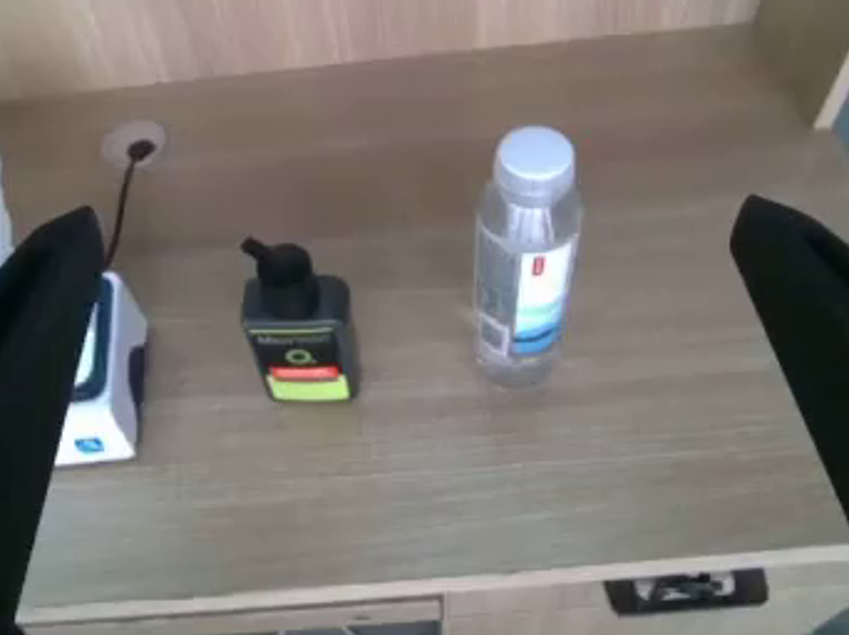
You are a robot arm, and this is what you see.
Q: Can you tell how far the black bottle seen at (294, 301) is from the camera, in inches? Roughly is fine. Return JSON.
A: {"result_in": 18}
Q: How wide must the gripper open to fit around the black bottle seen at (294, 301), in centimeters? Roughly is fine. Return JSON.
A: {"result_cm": 6}
